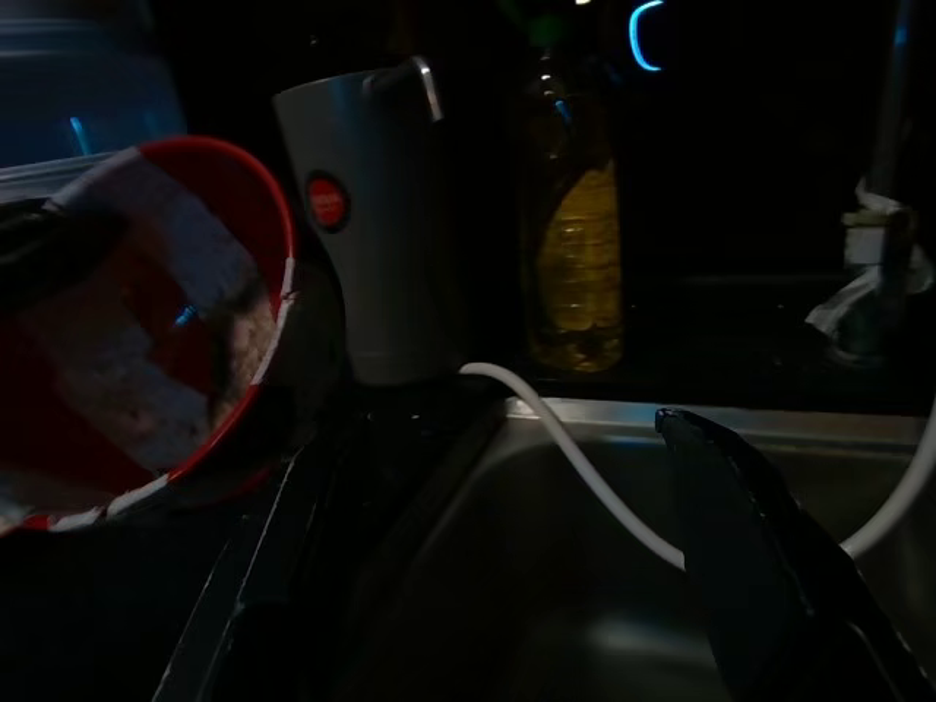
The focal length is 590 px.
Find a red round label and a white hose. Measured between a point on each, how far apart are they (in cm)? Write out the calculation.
Red round label: at (326, 196), depth ≈ 43.8 cm
White hose: at (917, 474), depth ≈ 35.6 cm
Offset in the image plane ≈ 42.2 cm
Depth offset = 43.8 - 35.6 = 8.2 cm
Distance = sqrt(offset in the image plane^2 + depth offset^2) = sqrt(42.2^2 + 8.2^2) = 43.0 cm
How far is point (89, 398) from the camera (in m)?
0.26
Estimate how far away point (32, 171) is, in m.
0.46
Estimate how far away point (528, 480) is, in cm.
43.3
